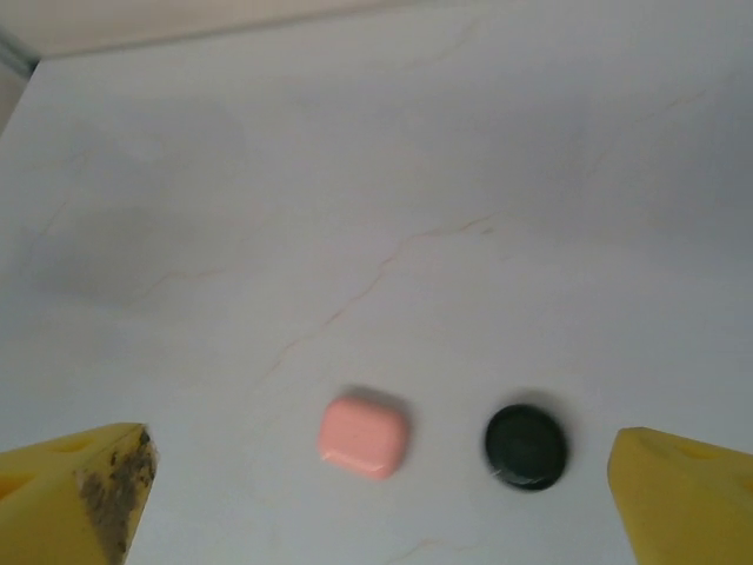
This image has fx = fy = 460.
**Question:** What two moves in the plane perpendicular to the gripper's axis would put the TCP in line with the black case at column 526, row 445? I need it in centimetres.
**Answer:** right 8.5 centimetres / down 13.0 centimetres

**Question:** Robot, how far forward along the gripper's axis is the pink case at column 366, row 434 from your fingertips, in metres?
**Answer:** 0.157 metres

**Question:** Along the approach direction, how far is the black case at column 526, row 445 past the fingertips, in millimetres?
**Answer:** 127 millimetres

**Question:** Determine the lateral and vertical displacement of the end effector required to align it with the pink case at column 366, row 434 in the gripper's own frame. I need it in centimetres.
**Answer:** left 0.8 centimetres / down 15.2 centimetres

